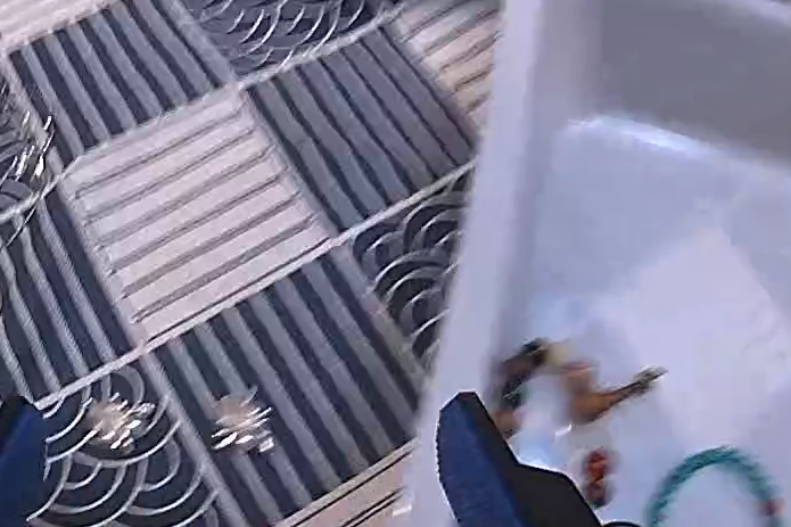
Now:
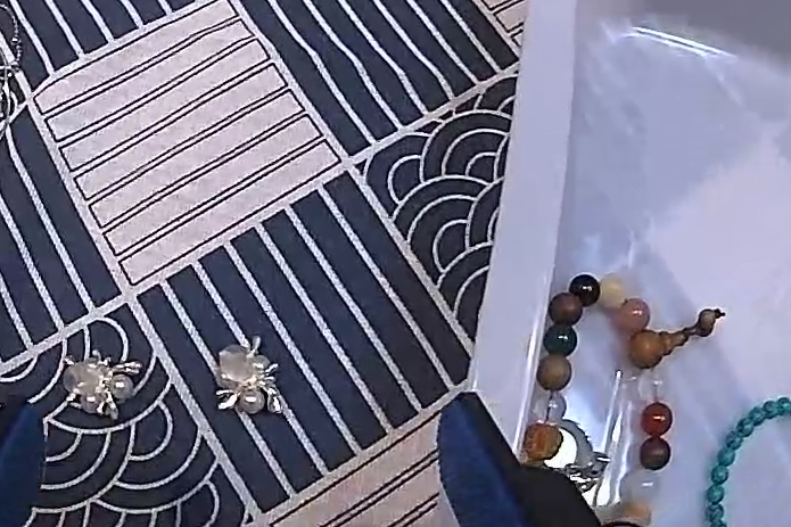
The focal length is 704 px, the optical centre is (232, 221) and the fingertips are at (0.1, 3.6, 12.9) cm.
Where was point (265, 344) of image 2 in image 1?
[261, 392]
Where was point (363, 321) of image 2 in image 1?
[345, 374]
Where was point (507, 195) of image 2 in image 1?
[456, 276]
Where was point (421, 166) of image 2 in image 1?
[397, 245]
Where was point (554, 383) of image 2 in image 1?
[509, 429]
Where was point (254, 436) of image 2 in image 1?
[248, 470]
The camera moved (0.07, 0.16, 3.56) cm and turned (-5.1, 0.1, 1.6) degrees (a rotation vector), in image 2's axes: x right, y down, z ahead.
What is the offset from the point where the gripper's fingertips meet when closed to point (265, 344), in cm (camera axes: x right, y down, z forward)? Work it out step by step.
Same point in image 1: (261, 392)
Lens distortion: too large to triangulate
Depth ≈ 19.3 cm
Right of the camera = (x - centre x) × depth / focal length = (265 - 232) × 19.3 / 704 = 0.9 cm
Down from the camera = (y - centre y) × depth / focal length = (344 - 221) × 19.3 / 704 = 3.4 cm
Offset = (right, down, depth) - fingertips = (0.9, 3.4, 19.3) - (0.1, 3.6, 12.9) = (0.8, -0.2, 6.4) cm
Would the fingertips close on that exact spot? no
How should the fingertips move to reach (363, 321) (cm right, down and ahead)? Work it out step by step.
Same point in image 1: (345, 374)
Lens distortion: small
Without the rotation = (345, 374) rotated by (5.1, -0.1, -1.6) degrees = (345, 306)
Parallax in x = 345 - 363 = -18 px
Pixels from centre = 345 - 232 = 113 px
Depth = (focal length × move right - pixels from centre × move ahead) / parallax = (704 × 0.07 - 113 × 3.56) / (-18) = (49.28 - 402.28) / (-18) = -353 / (-18) = 19.6 cm
Right of the camera = (x - centre x) × depth / focal length = (363 - 232) × 19.6 / 704 = 3.6 cm
Down from the camera = (y - centre y) × depth / focal length = (321 - 221) × 19.6 / 704 = 2.8 cm
Offset = (right, down, depth) - fingertips = (3.6, 2.8, 19.6) - (0.1, 3.6, 12.9) = (3.5, -0.8, 6.7) cm
Would the fingertips close on that exact spot? no
